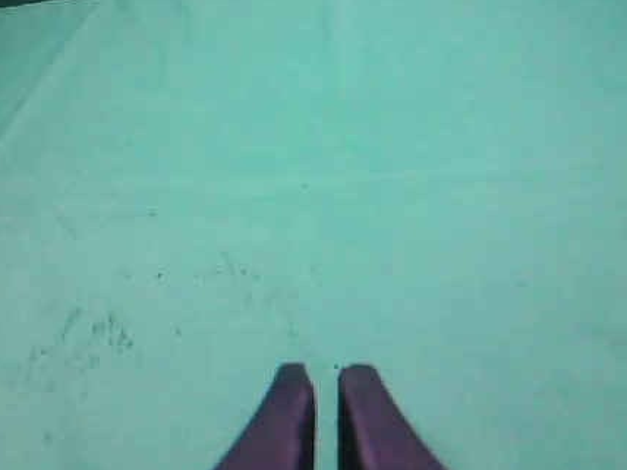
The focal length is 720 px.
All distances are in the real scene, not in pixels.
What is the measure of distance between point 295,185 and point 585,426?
20.2cm

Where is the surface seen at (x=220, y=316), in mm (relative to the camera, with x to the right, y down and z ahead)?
(-43, 38, 334)

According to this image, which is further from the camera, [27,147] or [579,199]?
[27,147]

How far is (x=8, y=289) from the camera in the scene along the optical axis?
37.8cm

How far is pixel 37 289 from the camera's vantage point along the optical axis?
374 mm

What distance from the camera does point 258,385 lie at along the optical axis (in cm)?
30.0

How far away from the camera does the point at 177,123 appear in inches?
18.79

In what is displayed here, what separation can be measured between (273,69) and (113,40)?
0.172m

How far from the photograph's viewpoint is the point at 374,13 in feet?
1.793

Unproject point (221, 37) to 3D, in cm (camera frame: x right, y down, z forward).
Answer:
(-7.3, -15.7, 56.6)

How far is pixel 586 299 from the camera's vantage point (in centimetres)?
30.1

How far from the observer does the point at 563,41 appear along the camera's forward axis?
0.463 meters

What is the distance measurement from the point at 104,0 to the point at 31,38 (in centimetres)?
8.1

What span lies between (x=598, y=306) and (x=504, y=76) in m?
0.196

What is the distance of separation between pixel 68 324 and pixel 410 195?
18.1cm

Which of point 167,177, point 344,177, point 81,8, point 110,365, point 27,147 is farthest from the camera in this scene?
point 81,8

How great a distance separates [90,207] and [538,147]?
10.08 inches

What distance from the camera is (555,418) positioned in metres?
0.263

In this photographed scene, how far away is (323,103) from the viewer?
462 millimetres

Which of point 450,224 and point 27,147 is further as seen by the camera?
point 27,147

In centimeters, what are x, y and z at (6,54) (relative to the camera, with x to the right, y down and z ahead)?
(-26.3, -15.5, 61.9)

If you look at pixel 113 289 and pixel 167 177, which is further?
pixel 167 177

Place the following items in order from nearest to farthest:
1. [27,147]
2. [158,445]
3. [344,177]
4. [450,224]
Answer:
[158,445], [450,224], [344,177], [27,147]
